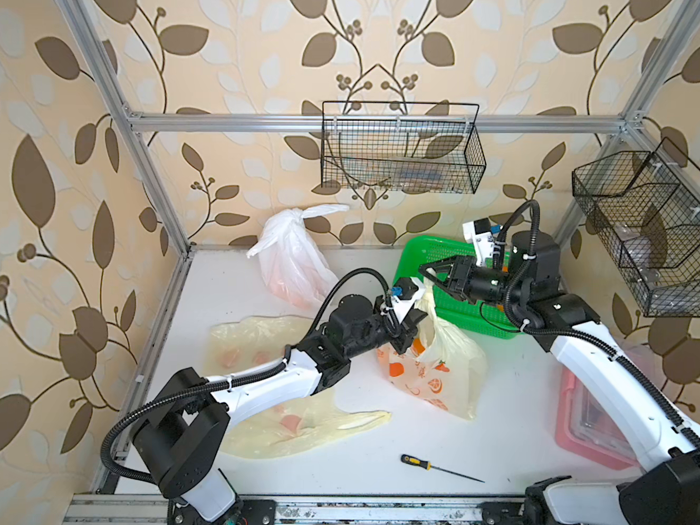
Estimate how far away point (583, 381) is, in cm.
51.3
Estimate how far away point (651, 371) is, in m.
0.84
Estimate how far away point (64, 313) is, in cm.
76.2
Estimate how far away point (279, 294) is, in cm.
106.8
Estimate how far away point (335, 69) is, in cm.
85.3
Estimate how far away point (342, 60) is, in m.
0.83
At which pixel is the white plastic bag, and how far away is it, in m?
(297, 271), 1.002 m
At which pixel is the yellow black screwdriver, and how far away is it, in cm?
(413, 460), 82.1 cm
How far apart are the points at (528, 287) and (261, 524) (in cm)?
65.0
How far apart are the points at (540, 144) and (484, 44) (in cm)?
30.3
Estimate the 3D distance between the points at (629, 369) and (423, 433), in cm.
48.8
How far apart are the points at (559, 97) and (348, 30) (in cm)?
51.2
